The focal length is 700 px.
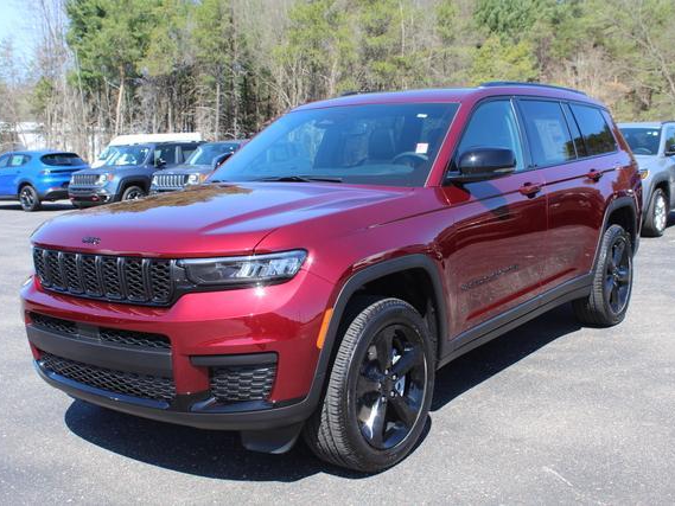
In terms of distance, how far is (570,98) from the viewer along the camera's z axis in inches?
217

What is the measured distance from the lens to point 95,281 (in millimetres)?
3176

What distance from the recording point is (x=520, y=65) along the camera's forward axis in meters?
44.2

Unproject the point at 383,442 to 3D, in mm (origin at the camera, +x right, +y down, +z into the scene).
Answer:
(222, 909, 3349)

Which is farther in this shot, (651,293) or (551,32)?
(551,32)

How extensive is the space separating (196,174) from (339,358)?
1222 cm

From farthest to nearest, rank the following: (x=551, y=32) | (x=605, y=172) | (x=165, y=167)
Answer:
(x=551, y=32) > (x=165, y=167) > (x=605, y=172)

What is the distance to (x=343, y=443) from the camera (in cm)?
310

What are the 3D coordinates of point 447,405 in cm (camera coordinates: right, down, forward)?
(66, 92, 420)

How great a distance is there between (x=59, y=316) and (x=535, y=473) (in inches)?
92.6

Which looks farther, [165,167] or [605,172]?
[165,167]

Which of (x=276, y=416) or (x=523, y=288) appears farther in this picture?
(x=523, y=288)

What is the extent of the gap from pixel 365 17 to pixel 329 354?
3537cm

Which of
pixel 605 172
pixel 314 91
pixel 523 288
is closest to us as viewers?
pixel 523 288

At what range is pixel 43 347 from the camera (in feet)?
11.2

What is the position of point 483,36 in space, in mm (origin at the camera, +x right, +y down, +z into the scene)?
(9975, -14840, 47673)

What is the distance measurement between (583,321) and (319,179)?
3057mm

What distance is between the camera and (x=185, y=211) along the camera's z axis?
11.1 ft

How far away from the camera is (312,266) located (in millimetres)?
2918

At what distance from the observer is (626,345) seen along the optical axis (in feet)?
17.5

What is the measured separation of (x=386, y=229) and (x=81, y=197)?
614 inches

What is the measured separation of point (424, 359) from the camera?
3527mm

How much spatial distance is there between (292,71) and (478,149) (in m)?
35.9
